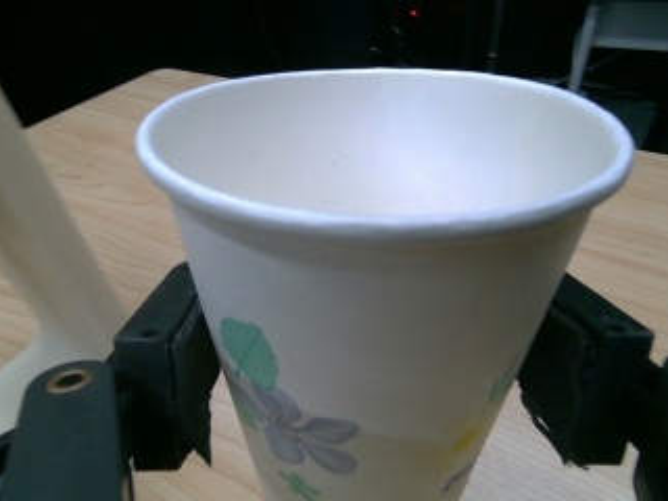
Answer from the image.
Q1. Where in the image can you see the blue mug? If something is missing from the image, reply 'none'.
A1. none

